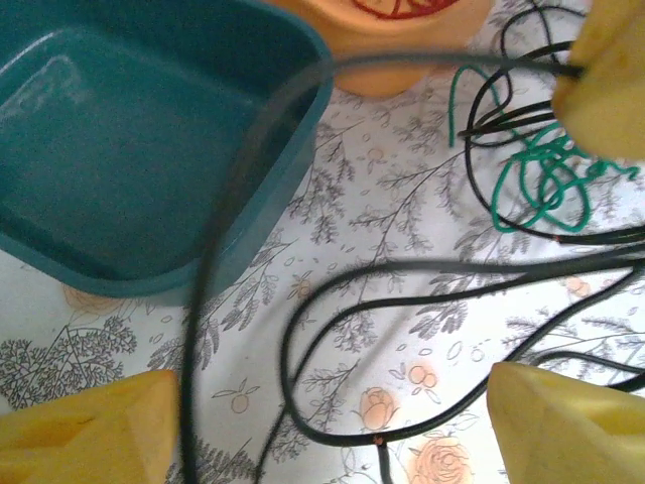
The range from the camera to the point at (449, 86) is 265 mm.
The range from the camera to the point at (629, 200) is 231 mm.
The range from the camera to the point at (355, 454) is 179 mm.
The range from the camera to the point at (527, 221) is 225 mm.
